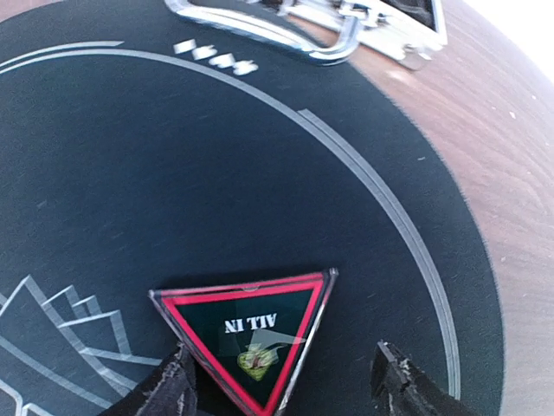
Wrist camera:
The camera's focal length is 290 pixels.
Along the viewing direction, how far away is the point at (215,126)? approximately 120 mm
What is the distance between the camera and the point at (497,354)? approximately 128 mm
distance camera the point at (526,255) approximately 156 mm
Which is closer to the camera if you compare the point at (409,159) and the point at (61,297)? the point at (61,297)
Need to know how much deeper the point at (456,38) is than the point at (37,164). approximately 103 mm
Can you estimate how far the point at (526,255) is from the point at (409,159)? approximately 124 mm
